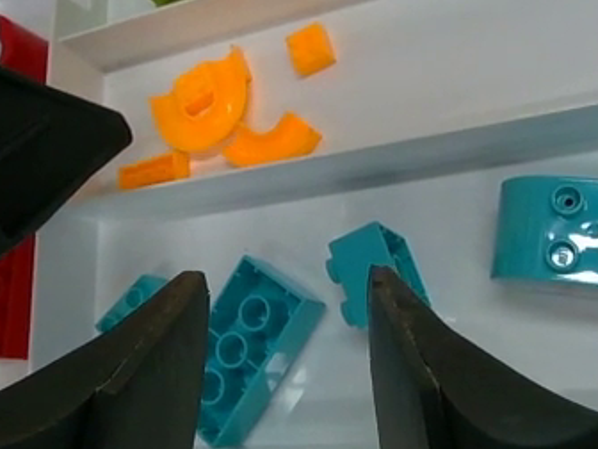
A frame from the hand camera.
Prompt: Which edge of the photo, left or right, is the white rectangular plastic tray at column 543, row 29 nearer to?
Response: right

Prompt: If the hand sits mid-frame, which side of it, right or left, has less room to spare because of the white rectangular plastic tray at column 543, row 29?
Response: right

